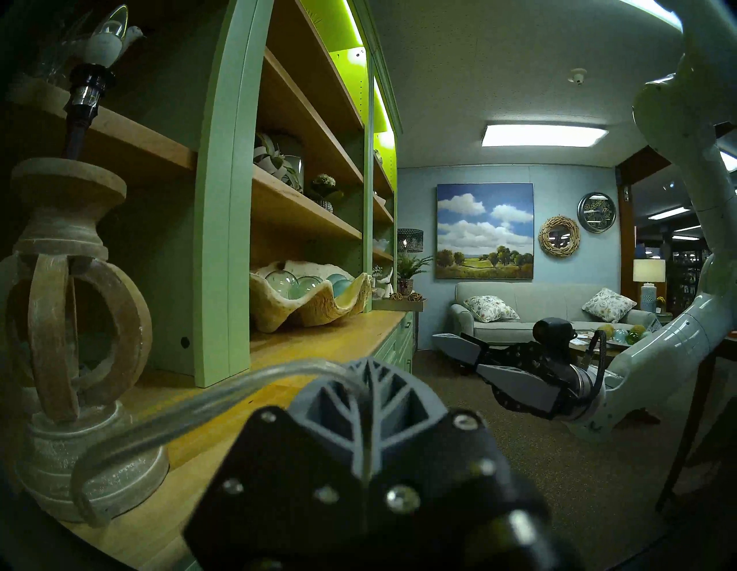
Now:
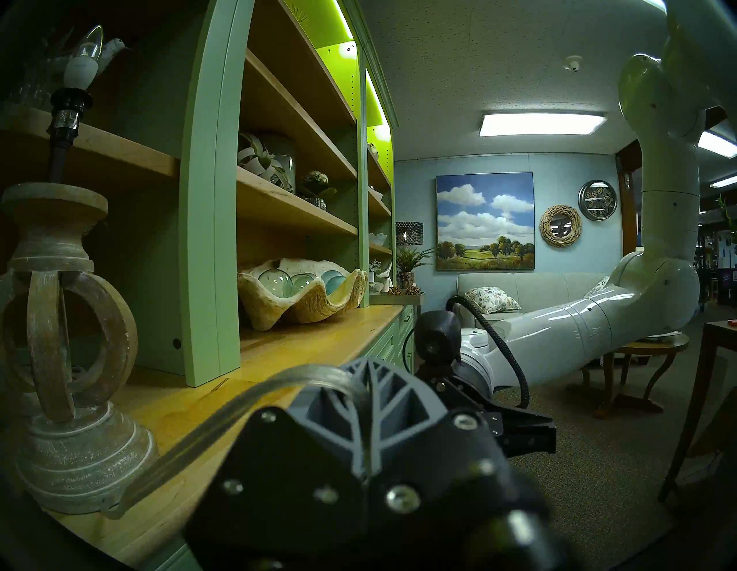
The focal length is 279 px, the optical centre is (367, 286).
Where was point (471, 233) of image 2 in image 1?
[471, 242]
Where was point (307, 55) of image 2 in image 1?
[321, 58]
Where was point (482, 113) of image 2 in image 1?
[485, 123]
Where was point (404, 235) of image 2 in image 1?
[405, 242]
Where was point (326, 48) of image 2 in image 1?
[336, 53]
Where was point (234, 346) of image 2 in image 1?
[244, 346]
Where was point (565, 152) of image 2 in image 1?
[566, 164]
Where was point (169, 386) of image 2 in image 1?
[178, 387]
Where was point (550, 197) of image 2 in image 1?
[549, 208]
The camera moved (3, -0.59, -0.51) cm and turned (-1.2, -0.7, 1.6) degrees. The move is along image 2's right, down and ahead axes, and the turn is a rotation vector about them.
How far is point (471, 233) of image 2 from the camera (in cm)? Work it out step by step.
Same point in image 1: (471, 242)
Lens distortion: small
Corrected for the turn = (471, 242) rotated by (1.2, 0.7, -1.6) degrees = (474, 233)
Disparity in x = 474 - 471 = 3 px, too small to triangulate
Estimated depth ≈ 345.7 cm
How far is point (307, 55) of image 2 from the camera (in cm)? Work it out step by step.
Same point in image 1: (321, 58)
Lens distortion: too large to triangulate
Estimated depth ≈ 78.0 cm
